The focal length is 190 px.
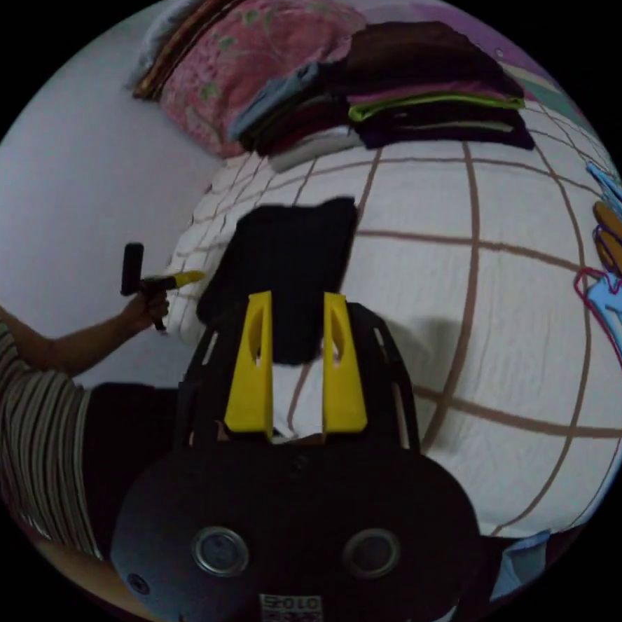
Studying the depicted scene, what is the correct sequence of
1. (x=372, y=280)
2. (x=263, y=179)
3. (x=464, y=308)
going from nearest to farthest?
(x=464, y=308) → (x=372, y=280) → (x=263, y=179)

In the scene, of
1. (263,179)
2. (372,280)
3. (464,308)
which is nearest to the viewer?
(464,308)

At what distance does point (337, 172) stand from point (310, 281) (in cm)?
33.1

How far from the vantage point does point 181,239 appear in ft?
3.10

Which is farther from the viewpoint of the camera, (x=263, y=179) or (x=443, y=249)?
(x=263, y=179)

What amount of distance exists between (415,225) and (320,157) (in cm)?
41.7

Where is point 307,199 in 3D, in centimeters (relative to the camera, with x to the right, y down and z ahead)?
(-0.6, -28.6, 45.8)

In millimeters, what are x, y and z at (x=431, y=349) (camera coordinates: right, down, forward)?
(156, 48, 223)

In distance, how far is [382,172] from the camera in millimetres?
353

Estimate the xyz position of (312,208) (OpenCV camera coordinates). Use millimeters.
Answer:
(5, -200, 354)

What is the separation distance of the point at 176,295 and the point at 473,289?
3.431 feet

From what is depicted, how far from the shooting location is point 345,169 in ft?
1.37

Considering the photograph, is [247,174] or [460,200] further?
[247,174]

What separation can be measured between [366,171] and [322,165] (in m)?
0.17

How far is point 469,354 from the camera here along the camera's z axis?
0.625 ft

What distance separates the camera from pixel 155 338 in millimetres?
900

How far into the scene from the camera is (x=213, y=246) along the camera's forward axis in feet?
2.30

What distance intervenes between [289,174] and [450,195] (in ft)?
1.68

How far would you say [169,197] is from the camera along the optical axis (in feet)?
2.74

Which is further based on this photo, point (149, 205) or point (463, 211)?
point (149, 205)

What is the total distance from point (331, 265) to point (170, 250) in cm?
107.7

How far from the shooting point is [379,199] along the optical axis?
0.34 m

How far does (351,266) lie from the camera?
0.33m
